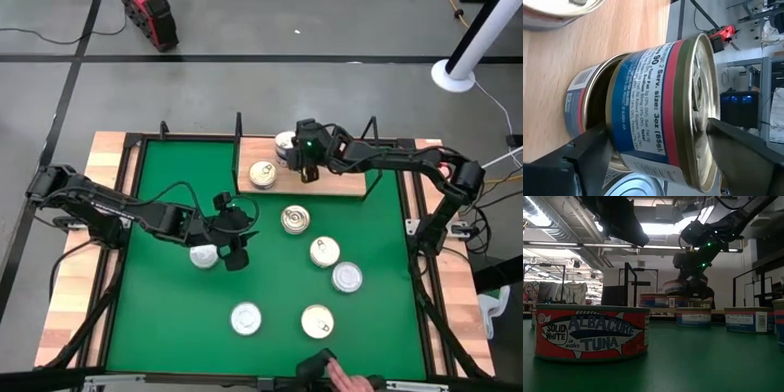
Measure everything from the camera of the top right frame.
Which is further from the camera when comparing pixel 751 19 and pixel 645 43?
pixel 751 19

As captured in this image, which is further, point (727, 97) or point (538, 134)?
point (727, 97)

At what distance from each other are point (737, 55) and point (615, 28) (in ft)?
10.336

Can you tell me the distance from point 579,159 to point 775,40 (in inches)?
166.44

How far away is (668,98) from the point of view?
8.3cm

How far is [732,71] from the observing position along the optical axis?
9.051ft

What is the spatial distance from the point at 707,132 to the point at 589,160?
68 millimetres

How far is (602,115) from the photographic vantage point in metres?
0.112

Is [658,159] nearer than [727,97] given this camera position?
Yes

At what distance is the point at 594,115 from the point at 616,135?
24 millimetres

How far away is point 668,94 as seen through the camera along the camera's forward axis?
0.084 metres

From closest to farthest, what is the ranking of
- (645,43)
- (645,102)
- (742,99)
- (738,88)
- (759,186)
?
(759,186), (645,102), (645,43), (742,99), (738,88)

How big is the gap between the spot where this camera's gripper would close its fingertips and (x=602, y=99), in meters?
0.040

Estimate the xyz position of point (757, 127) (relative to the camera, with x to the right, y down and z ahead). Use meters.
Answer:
(1.257, 0.360, 2.230)

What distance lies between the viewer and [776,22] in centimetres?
319.2

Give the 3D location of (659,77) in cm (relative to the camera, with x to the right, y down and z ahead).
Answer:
(0.3, -1.0, 8.8)

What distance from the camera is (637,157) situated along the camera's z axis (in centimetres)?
9.6

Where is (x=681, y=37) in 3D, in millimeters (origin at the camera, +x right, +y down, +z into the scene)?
(252, -565, 1668)

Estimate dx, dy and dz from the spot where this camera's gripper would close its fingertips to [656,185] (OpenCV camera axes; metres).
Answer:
(0.001, 0.063, 0.056)

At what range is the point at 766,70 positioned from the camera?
2517 millimetres

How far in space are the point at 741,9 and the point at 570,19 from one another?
354.0cm

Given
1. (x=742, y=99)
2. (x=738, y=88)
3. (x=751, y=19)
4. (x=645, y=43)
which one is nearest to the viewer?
(x=645, y=43)

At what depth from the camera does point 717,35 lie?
5.430 ft

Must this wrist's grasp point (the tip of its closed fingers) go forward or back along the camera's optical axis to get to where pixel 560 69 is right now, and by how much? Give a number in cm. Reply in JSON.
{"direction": "forward", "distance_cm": 2.1}

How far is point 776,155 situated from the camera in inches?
2.60

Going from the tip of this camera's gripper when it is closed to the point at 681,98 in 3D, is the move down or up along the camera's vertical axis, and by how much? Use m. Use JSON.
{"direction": "up", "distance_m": 0.018}

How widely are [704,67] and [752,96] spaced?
8.168 feet
